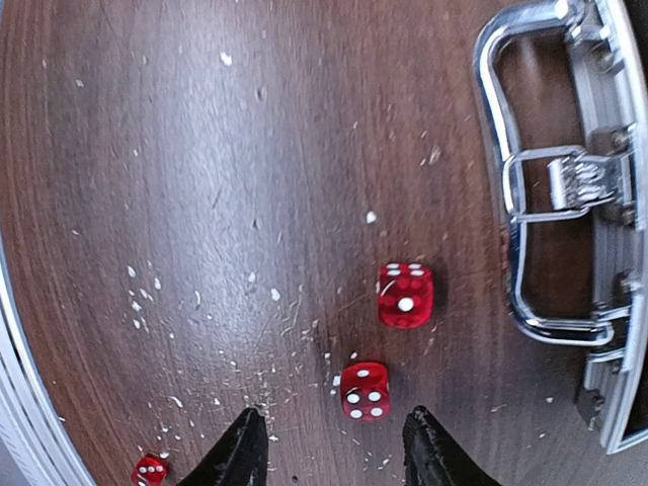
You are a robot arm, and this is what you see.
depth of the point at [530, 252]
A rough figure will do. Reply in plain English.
Estimated at 4 in.

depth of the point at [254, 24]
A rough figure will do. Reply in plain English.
Estimated at 4 in.

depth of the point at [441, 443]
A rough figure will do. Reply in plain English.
Estimated at 3 in.

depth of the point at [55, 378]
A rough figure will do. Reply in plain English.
Estimated at 6 in.

